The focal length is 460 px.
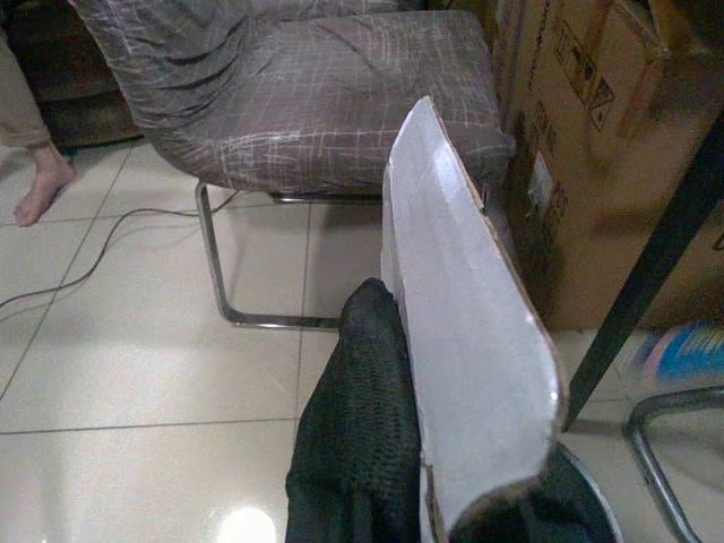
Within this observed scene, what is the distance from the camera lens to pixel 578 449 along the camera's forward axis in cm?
74.0

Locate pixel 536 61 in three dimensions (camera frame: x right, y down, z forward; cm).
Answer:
(30.5, -38.4, 83.1)

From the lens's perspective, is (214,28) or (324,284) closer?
(214,28)

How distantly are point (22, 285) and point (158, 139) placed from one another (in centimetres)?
74.1

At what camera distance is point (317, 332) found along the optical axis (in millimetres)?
910

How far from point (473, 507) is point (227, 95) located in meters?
0.712

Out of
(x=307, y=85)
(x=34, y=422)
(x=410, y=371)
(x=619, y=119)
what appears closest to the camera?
(x=410, y=371)

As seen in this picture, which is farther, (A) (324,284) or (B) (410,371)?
(A) (324,284)

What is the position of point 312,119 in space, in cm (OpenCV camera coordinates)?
(-7.8, -20.3, 60.9)

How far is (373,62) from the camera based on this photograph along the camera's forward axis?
2.307ft

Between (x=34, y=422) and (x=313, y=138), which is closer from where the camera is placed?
(x=313, y=138)

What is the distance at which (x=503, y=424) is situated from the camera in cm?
6.4

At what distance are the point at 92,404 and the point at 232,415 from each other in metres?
0.279

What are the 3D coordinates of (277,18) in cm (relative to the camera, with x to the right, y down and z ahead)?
(-18.2, -48.9, 87.4)

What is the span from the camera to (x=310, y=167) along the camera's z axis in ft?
1.957

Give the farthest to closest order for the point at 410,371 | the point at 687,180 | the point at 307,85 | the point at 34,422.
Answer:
1. the point at 34,422
2. the point at 307,85
3. the point at 687,180
4. the point at 410,371

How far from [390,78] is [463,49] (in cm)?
13.9

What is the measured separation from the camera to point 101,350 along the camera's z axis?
91.5cm

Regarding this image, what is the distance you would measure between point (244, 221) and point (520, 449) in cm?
112.6

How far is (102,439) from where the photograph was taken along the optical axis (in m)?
0.798

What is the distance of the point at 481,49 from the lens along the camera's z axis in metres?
0.710

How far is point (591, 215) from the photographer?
0.648 metres

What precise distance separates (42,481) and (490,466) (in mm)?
963
